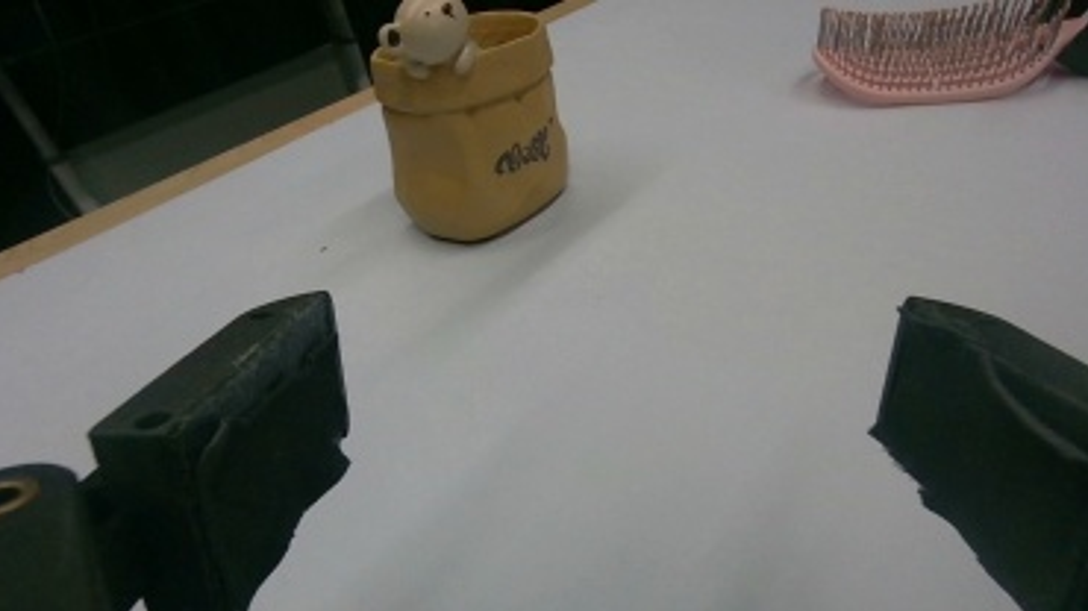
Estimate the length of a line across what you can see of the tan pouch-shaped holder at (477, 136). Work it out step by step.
True span ≈ 7.2 cm
Edge pixels: (391, 144), (553, 112)
Apparent span = √((553 - 391)² + (144 - 112)²) = 165 px
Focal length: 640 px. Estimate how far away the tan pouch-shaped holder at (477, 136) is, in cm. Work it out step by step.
Depth = focal length · true span / apparent span = 640 · 7.2 / 165 = 27.9 cm
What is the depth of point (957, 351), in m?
0.08
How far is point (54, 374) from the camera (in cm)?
26.0
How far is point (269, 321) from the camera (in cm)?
8.7
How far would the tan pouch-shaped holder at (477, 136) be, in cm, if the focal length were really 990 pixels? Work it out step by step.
Depth = focal length · true span / apparent span = 990 · 7.2 / 165 = 43.2 cm
